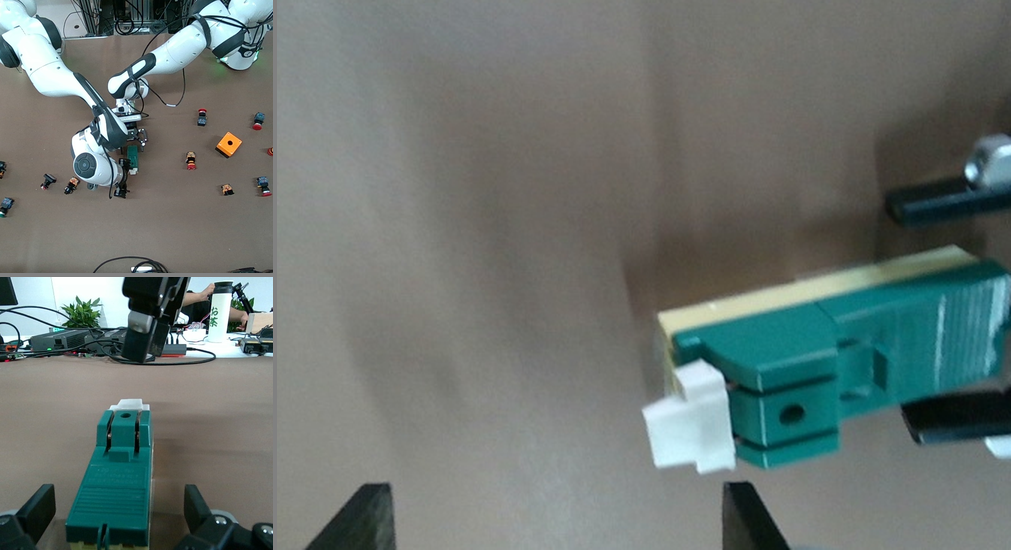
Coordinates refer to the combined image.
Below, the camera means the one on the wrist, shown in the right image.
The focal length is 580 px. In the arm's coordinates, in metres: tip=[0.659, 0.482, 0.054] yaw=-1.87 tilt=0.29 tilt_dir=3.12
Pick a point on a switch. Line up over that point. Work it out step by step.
Switch: at (847, 365)
Going straight down, the gripper lands at: (552, 385)
Offset right in the picture ~ 0.101 m
Offset up in the picture ~ 0.018 m
Picture right, in the arm's axes = (cos(yaw), sin(yaw)) = (cos(-1.87), sin(-1.87)) = (-0.295, -0.956)
Picture up, in the arm's axes = (-sin(yaw), cos(yaw)) = (0.956, -0.295)
Move = offset right * picture right + offset up * picture up = 0.101 * (-0.295, -0.956) + 0.018 * (0.956, -0.295) = (-0.013, -0.102) m
Goal = tip + move = (0.659, 0.482) + (-0.013, -0.102) = (0.646, 0.380) m
Length of the move = sqrt((-0.013)**2 + (-0.102)**2) = 0.103 m
Lined up already (within 0.02 m)? 0.103 >= 0.02, so no
